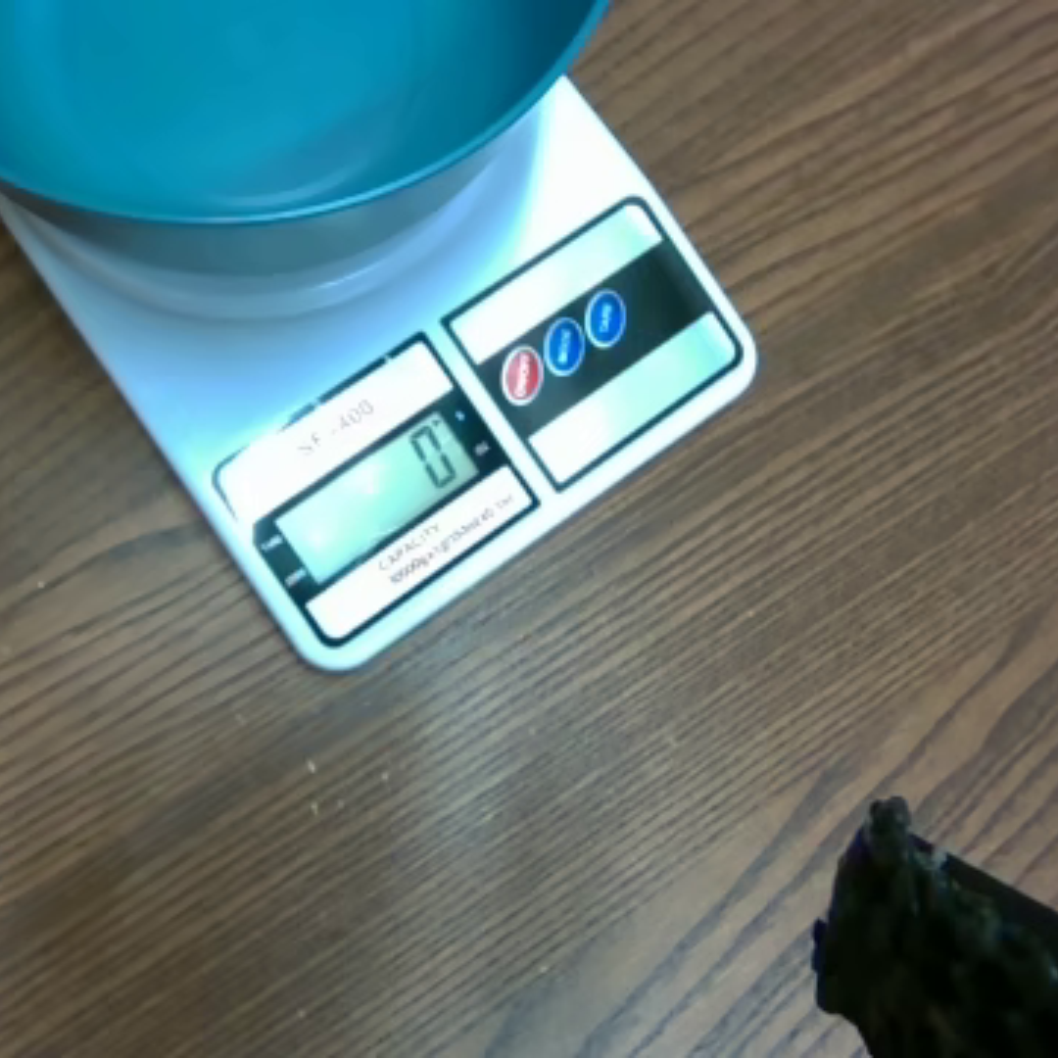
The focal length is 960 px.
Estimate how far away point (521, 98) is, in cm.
17.6
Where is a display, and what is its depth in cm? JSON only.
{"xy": [407, 474], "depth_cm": 24.8}
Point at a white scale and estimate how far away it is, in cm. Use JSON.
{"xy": [407, 398], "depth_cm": 24.9}
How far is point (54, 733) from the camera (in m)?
0.249
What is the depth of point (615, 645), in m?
0.263
